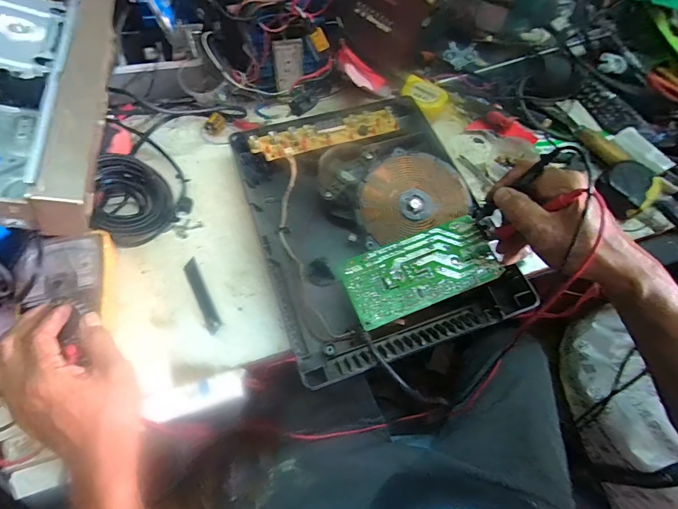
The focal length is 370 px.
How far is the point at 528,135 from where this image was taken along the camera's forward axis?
53.6 centimetres

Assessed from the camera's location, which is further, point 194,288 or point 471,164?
point 471,164

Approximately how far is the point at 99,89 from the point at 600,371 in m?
0.773

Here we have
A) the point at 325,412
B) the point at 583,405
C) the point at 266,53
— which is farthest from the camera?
the point at 583,405

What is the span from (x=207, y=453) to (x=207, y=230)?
0.542 meters

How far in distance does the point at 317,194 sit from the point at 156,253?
212 millimetres

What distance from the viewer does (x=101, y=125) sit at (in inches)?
14.56

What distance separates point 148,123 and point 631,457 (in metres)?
0.872

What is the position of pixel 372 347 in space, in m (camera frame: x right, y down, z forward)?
(0.033, 0.092, 0.365)

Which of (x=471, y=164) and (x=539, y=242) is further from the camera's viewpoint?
(x=471, y=164)

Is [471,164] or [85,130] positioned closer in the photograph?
[85,130]

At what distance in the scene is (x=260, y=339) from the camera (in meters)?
0.413

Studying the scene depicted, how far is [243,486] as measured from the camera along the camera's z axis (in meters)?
0.758

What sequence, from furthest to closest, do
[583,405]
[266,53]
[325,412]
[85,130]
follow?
[583,405] → [325,412] → [266,53] → [85,130]

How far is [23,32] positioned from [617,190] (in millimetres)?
692

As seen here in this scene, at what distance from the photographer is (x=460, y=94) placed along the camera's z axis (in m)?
0.574

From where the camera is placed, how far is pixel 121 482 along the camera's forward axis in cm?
31.2

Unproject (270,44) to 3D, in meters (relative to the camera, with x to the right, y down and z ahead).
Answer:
(-0.089, -0.272, 0.479)

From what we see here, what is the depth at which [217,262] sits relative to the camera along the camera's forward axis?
451 mm

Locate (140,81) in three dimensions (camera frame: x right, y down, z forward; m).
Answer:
(-0.274, -0.238, 0.509)

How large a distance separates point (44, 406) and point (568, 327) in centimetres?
72.3

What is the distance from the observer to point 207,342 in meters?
0.408

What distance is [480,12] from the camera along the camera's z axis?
589 mm
